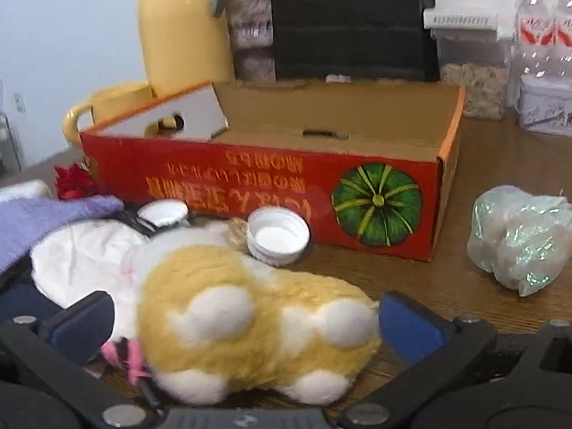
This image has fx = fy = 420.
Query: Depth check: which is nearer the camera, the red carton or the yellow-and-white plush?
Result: yellow-and-white plush
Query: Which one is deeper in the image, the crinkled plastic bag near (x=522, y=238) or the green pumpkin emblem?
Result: green pumpkin emblem
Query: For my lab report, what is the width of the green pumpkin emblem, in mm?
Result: 57
